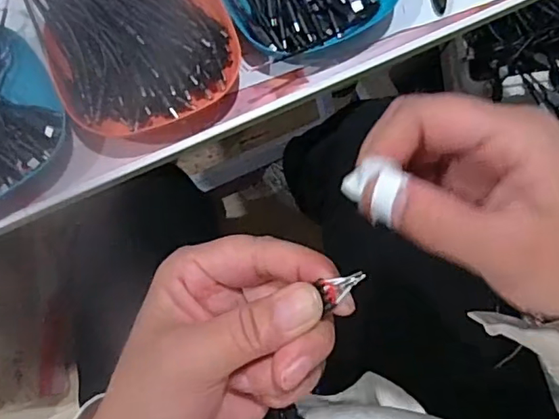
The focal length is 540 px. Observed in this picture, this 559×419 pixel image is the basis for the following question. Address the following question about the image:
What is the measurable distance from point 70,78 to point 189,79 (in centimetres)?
9.0

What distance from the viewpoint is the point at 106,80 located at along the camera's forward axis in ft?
1.285

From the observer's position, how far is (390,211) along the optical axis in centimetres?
21.0

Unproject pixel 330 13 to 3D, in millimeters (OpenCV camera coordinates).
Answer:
(40, -157, 423)

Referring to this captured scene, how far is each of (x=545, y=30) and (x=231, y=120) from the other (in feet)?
1.504

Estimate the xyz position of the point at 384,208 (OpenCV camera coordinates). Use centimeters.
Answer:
(4.0, -0.1, 21.1)

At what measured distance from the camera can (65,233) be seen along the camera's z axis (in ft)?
2.470

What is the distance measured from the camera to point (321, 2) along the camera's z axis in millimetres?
422

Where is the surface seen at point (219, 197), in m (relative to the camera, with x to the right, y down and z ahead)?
(-0.104, -0.022, 0.910)

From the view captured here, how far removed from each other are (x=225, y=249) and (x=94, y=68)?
0.240 metres

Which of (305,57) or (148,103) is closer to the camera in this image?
(148,103)

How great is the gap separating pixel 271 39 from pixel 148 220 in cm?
50.1

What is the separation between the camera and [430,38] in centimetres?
44.0

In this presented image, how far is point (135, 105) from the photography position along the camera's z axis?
38.4 centimetres

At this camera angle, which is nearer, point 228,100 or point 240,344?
point 240,344

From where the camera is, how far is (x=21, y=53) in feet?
1.293

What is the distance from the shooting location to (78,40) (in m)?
0.392

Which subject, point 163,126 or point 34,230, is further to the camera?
point 34,230

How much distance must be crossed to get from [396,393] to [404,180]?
242mm

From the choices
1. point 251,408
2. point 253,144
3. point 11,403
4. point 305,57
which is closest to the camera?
point 251,408

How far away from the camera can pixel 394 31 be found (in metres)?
0.434

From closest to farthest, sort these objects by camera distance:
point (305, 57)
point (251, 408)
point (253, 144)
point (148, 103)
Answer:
point (251, 408) → point (148, 103) → point (305, 57) → point (253, 144)

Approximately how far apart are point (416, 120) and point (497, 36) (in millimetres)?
537
